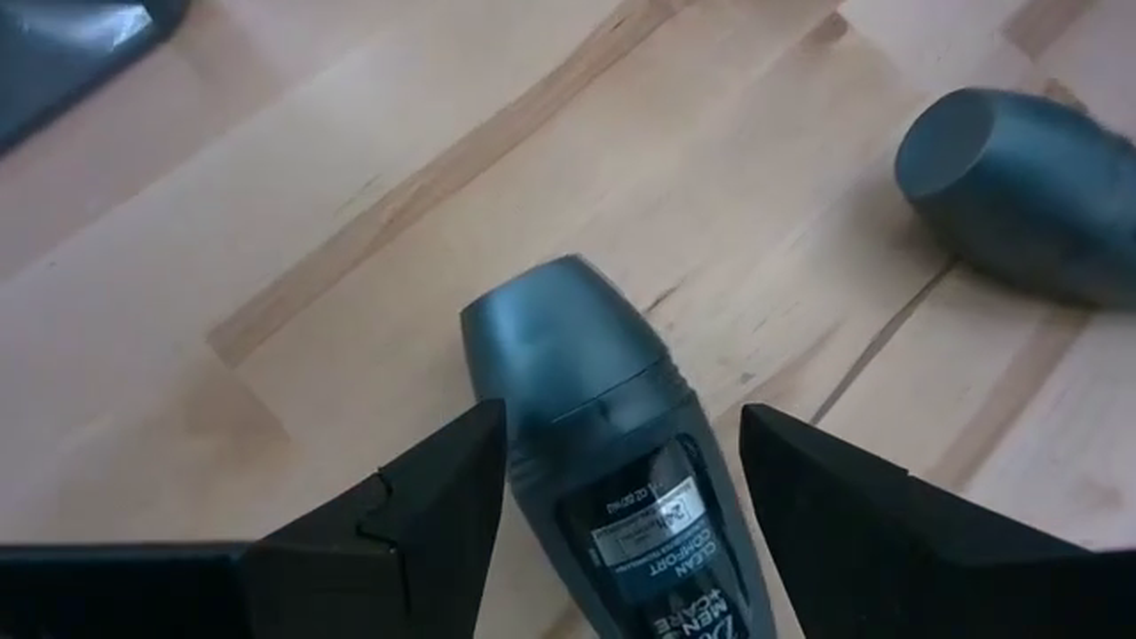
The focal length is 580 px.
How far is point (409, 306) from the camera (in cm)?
15.3
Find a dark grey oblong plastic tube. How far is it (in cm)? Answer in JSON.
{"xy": [1016, 171], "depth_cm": 14.1}
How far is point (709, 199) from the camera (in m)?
0.17
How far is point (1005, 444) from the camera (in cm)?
16.5
